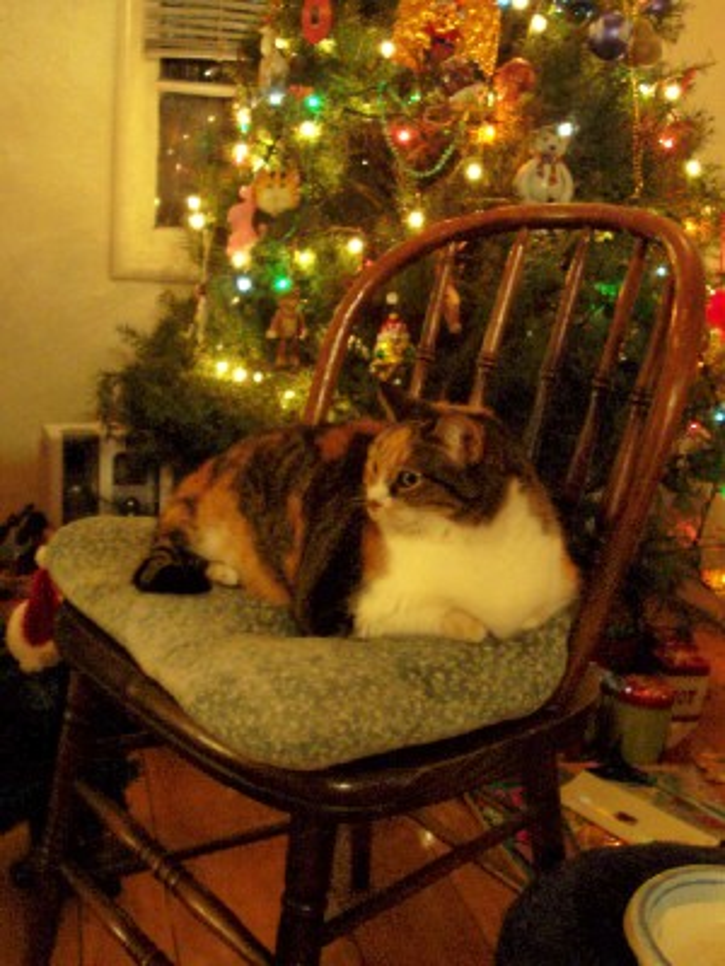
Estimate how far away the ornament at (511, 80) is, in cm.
170.0
